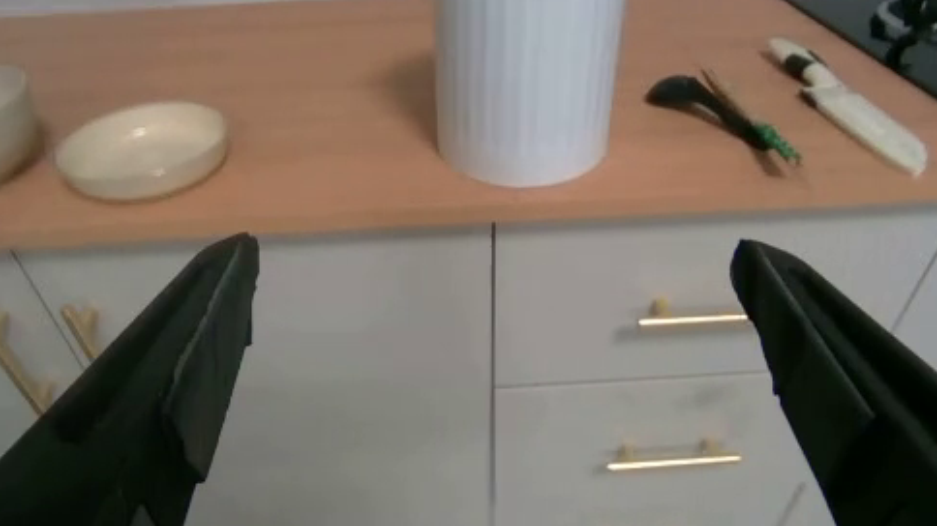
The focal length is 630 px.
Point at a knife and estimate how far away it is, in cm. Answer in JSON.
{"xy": [843, 105], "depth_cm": 53.9}
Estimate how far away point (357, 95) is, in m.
0.604
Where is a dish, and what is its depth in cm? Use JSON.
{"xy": [142, 147], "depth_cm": 52.5}
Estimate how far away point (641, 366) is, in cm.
58.9
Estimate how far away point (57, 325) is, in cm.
52.4
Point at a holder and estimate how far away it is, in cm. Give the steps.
Position in the image: (527, 51)
Edges: (436, 56), (618, 56)
Span in the image = 618 - 436 = 182 px
True span ≈ 12.6 cm
Depth = focal length * true span / span in the image = 630 * 12.6 / 182 = 43.6 cm
